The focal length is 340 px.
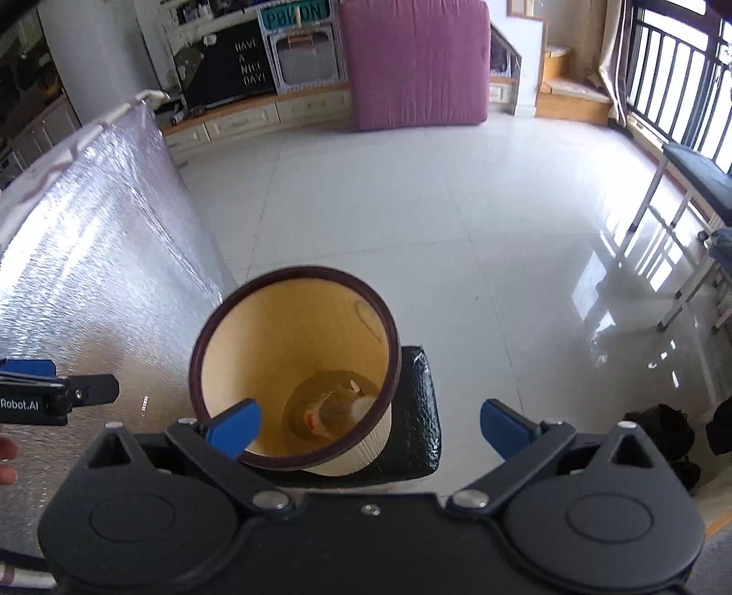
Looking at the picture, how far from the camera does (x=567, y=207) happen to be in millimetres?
1212

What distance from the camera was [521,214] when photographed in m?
1.200

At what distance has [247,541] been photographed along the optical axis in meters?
0.047

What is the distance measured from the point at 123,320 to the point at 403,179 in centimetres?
126.2

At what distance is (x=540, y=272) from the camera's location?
103.9 centimetres

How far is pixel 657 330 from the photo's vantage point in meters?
0.858

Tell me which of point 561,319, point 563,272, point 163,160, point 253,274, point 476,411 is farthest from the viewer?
point 253,274

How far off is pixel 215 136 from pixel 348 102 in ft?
2.801

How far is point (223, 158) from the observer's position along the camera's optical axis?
1726mm

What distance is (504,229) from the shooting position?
116.1cm

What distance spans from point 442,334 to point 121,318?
79.1 cm

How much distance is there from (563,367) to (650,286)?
0.568 meters

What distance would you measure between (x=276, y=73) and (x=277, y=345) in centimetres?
175.7

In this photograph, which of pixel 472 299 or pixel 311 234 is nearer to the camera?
pixel 472 299

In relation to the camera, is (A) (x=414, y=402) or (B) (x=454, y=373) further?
(B) (x=454, y=373)

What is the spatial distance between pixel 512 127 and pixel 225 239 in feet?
5.365

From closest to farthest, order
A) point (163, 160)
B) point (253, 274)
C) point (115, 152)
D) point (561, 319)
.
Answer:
point (115, 152)
point (163, 160)
point (561, 319)
point (253, 274)

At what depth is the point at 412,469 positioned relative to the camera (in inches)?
21.02

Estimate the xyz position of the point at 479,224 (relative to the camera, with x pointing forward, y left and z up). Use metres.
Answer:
(1.182, -0.385, 0.341)

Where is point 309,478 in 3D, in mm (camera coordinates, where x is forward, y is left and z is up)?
(542, 112, -280)

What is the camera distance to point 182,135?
5.553 ft

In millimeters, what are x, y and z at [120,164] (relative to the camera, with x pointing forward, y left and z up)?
(346, 359, 216)

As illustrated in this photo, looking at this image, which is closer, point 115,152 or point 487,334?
point 115,152
